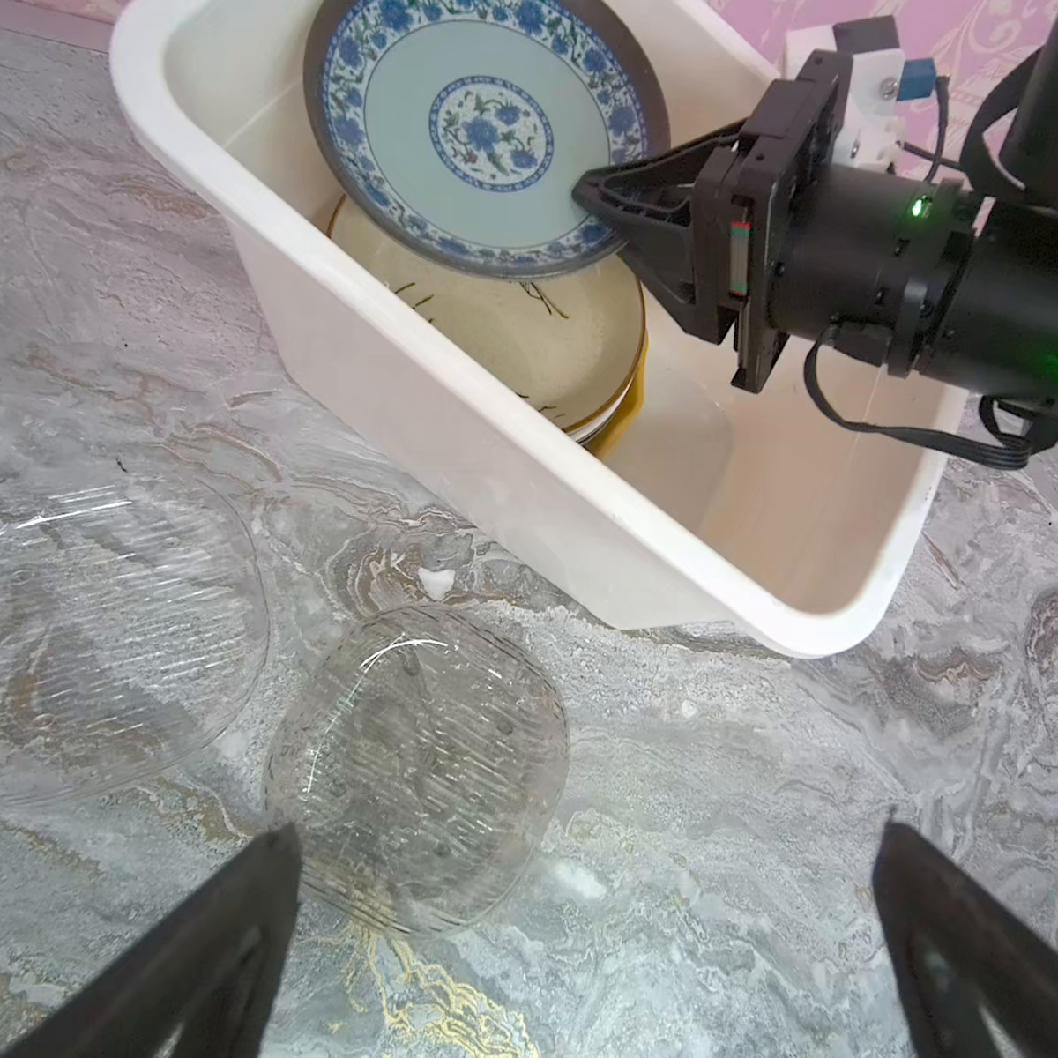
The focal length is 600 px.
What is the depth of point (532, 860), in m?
0.33
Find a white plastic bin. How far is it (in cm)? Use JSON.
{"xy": [814, 523], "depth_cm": 29.3}
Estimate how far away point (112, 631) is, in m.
0.30
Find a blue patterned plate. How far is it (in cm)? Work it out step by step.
Location: (466, 100)
Endpoints: (317, 139), (668, 139)
Span in pixels = 668 − 317 = 351 px
Real span ≈ 14.8 cm
Distance = focal length × real span ÷ span in pixels = 600 × 14.8 ÷ 351 = 25.3 cm
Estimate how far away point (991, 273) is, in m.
0.18
